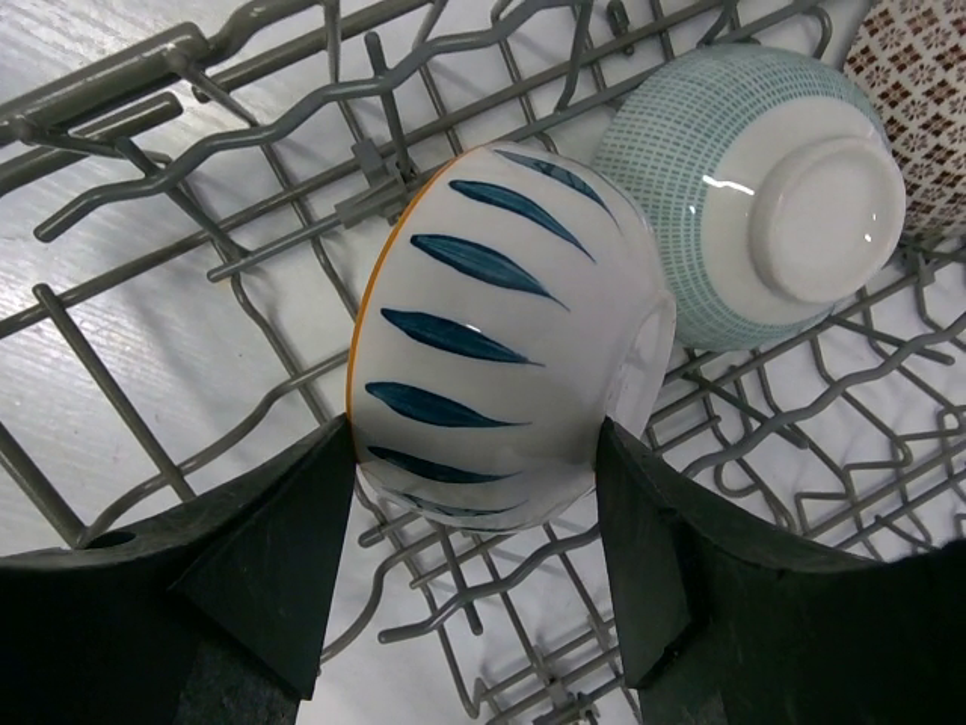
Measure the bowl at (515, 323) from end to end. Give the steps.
Physical size ≈ 9.5 cm
Edge pixels: (450, 525), (571, 162)
Size in pixels = √((571 − 450)² + (525 − 162)²) = 383 px
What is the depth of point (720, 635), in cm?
6.5
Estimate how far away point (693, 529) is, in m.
0.08
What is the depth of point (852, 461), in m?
0.29
